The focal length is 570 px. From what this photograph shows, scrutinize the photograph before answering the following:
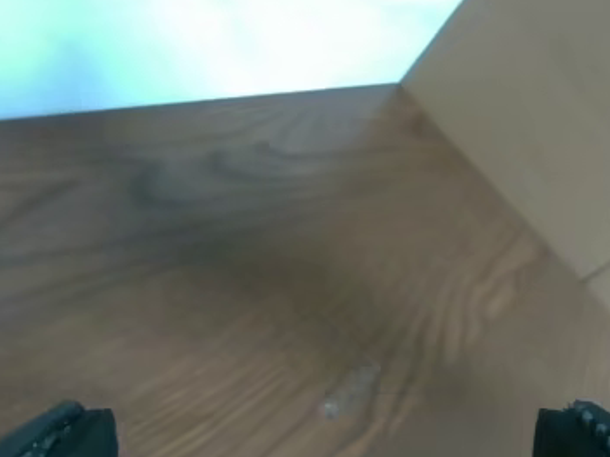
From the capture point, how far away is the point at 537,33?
0.76 metres

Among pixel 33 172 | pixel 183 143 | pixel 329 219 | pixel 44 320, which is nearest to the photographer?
pixel 44 320

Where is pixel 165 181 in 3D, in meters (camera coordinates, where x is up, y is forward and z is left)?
(0.039, 0.472, 0.114)

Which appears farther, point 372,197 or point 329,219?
point 372,197

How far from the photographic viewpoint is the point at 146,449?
0.32 m

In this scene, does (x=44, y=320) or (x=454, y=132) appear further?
(x=454, y=132)

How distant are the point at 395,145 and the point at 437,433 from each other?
0.41m

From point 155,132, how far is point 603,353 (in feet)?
1.97

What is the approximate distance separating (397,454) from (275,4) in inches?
15.97

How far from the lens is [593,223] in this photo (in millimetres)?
772

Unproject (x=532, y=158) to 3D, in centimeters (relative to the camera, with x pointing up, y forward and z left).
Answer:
(10.0, 80.2, -32.9)

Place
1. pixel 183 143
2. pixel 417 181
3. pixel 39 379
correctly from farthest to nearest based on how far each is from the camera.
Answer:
pixel 417 181, pixel 183 143, pixel 39 379

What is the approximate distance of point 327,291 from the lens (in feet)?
1.62

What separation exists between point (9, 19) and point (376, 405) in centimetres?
36.9

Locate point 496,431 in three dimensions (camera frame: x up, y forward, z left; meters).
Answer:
(-0.181, 0.492, -0.170)

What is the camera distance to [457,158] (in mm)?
843

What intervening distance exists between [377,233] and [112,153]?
0.28 meters

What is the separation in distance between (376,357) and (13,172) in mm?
309

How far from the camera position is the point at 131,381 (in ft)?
1.13

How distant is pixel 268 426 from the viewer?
0.38 meters

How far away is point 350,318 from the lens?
48.5cm

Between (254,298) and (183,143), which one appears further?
(183,143)

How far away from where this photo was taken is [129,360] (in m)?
0.35
